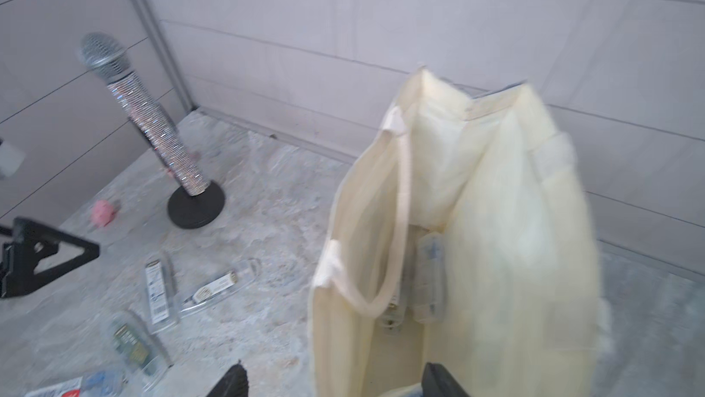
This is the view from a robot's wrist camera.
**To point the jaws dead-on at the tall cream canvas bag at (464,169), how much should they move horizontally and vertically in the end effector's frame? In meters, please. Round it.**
0.17m right and 0.04m down.

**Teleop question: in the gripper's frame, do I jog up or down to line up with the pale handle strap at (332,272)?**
Down.

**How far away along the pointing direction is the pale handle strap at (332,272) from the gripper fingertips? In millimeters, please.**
102mm.

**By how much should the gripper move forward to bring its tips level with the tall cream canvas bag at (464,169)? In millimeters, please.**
314mm.

